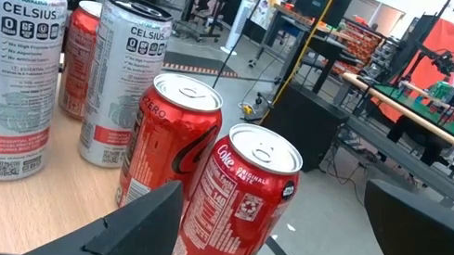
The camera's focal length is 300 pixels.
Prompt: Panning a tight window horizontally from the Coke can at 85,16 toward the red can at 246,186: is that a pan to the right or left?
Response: right

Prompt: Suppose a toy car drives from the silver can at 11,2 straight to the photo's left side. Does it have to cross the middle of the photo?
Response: no

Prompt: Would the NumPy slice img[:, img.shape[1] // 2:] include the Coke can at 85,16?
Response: no

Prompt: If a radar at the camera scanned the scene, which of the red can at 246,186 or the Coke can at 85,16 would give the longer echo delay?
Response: the Coke can

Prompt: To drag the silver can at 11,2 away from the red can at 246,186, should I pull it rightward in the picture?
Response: no

